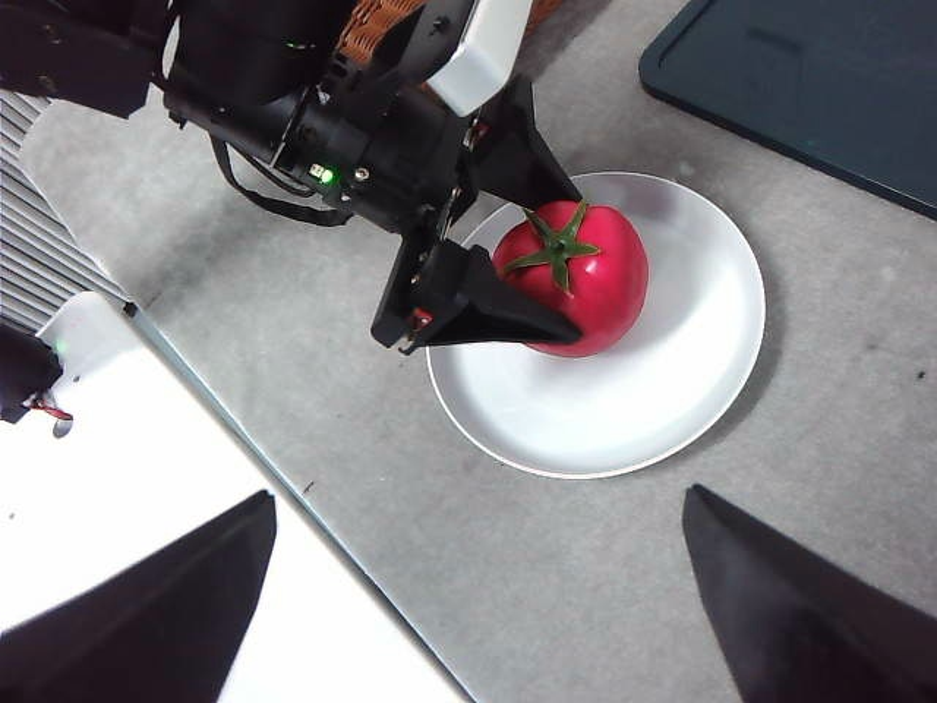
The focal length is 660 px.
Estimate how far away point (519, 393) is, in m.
0.372
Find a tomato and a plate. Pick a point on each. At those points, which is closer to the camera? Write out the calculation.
Tomato: pixel (577, 257), depth: about 30.6 cm
Plate: pixel (609, 413), depth: about 35.0 cm
Depths: 30.6 < 35.0
Answer: tomato
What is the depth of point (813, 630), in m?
0.082
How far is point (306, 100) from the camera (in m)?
0.249
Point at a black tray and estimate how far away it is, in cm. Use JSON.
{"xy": [827, 81], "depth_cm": 38.3}
